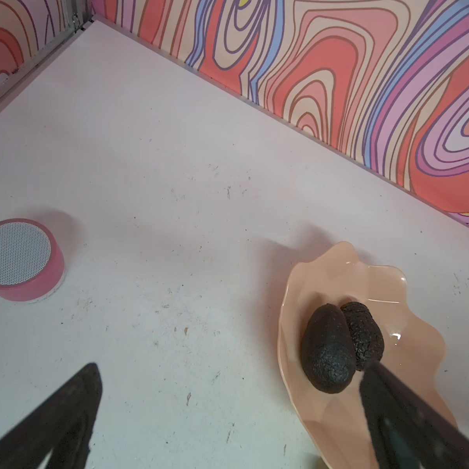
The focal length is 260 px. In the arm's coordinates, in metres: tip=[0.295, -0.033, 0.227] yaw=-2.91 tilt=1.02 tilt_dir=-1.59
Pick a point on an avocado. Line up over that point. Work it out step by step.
Avocado: at (327, 349)
Going straight down, the gripper lands at: (147, 385)
Error right in the picture ≈ 0.186 m
Error up in the picture ≈ 0.032 m
Picture right, in the arm's axes = (cos(yaw), sin(yaw)) = (cos(-2.91), sin(-2.91)) = (-0.973, -0.230)
Picture up, in the arm's axes = (-sin(yaw), cos(yaw)) = (0.230, -0.973)
Move = error right × picture right + error up × picture up = 0.186 × (-0.973, -0.230) + 0.032 × (0.230, -0.973) = (-0.174, -0.074) m
Target = tip + move = (0.295, -0.033) + (-0.174, -0.074) = (0.121, -0.107) m
Length of the move = √((-0.174)² + (-0.074)²) = 0.189 m
Lined up before the move (within 0.02 m)? 0.189 ≥ 0.02, so no
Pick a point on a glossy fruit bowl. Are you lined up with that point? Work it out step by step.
Glossy fruit bowl: at (337, 279)
Going straight down, the gripper lands at: (147, 385)
Error right in the picture ≈ 0.247 m
Error up in the picture ≈ 0.126 m
Picture right, in the arm's axes = (cos(yaw), sin(yaw)) = (cos(-2.91), sin(-2.91)) = (-0.973, -0.230)
Picture up, in the arm's axes = (-sin(yaw), cos(yaw)) = (0.230, -0.973)
Move = error right × picture right + error up × picture up = 0.247 × (-0.973, -0.230) + 0.126 × (0.230, -0.973) = (-0.211, -0.179) m
Target = tip + move = (0.295, -0.033) + (-0.211, -0.179) = (0.084, -0.212) m
Length of the move = √((-0.211)² + (-0.179)²) = 0.277 m
Lined up (within 0.02 m)? 0.277 ≥ 0.02, so no
